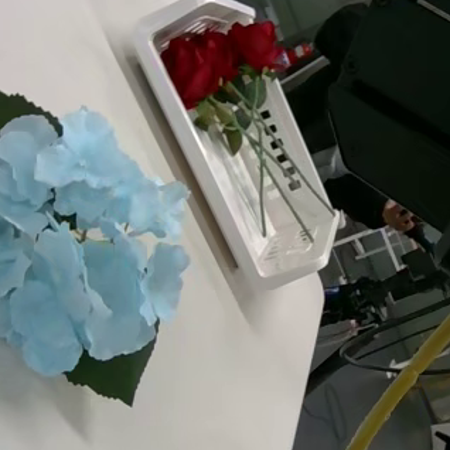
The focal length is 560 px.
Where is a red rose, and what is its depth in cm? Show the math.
Pixel: (256, 45)
Endpoints: (249, 25), (264, 68)
Size in pixels = √((264 - 249)² + (68 - 25)²) = 46 px
Actual size ≈ 5.8 cm
Depth = focal length × actual size / size in pixels = 560 × 5.8 / 46 = 70.6 cm
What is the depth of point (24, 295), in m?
0.340
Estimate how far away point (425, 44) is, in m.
0.132
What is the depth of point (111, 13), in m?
0.660
